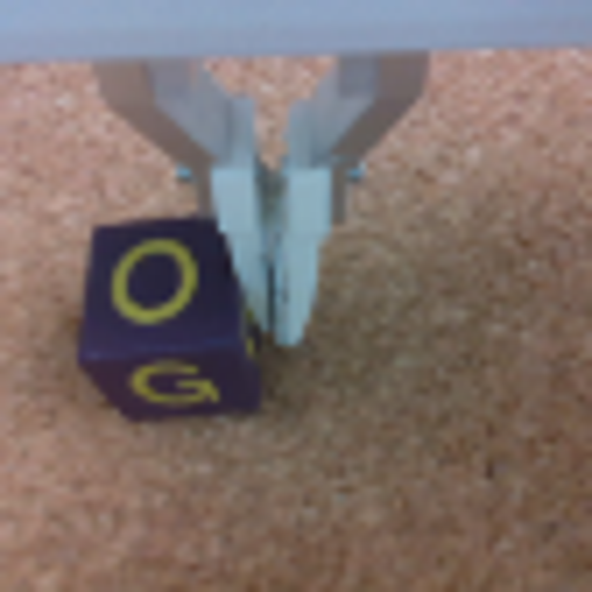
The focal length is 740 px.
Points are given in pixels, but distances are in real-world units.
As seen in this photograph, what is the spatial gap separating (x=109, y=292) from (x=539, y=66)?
0.503 feet

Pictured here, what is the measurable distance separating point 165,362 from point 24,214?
0.201ft

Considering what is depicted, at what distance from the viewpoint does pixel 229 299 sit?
23.1 cm

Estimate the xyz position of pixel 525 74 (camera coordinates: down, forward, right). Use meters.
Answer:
(-0.071, 0.236, 0.070)

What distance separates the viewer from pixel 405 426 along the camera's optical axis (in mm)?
180

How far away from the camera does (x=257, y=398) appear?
0.177 metres

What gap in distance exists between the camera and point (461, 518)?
0.550ft

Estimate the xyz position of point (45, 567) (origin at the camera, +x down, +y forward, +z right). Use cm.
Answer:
(6.1, 17.0, -5.8)

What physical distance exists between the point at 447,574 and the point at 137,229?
12.9 centimetres

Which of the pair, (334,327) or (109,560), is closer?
(109,560)

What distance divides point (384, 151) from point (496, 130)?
3.4 cm

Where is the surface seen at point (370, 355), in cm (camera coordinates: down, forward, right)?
(1.5, 19.0, 1.7)

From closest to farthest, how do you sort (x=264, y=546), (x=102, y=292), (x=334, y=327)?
(x=264, y=546) → (x=334, y=327) → (x=102, y=292)

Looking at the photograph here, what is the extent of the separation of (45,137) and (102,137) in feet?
0.060

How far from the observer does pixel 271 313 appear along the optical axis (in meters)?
0.247

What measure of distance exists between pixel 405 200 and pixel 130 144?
0.291 ft

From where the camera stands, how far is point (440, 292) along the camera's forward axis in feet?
0.649

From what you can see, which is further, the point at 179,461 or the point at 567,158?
the point at 567,158

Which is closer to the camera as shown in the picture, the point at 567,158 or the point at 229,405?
the point at 229,405

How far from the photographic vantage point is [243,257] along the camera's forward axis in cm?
22.1

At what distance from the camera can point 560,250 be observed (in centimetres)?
20.1

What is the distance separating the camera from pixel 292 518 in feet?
0.562

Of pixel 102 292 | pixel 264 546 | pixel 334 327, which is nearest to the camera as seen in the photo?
pixel 264 546
